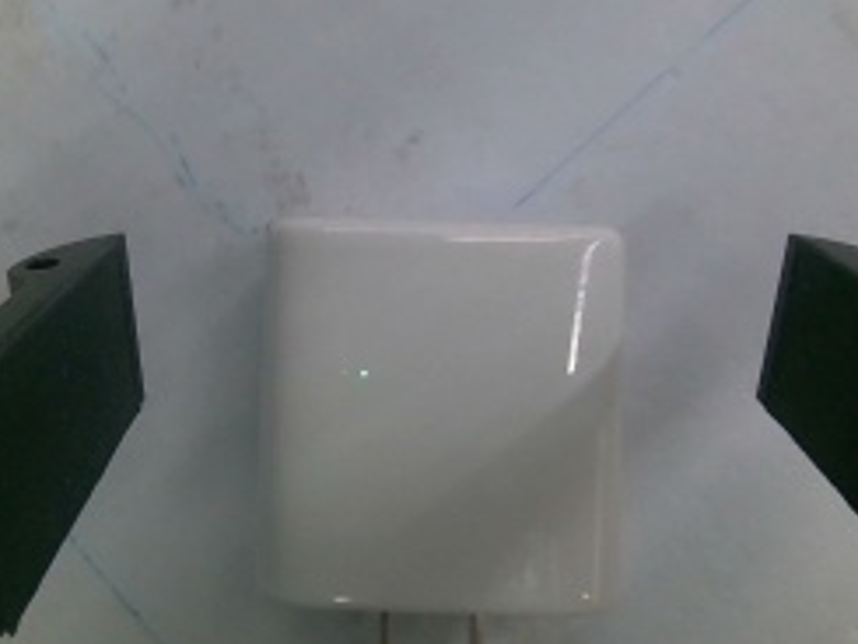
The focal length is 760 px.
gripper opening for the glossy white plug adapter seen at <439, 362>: 48 millimeters
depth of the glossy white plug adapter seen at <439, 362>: 101 millimeters
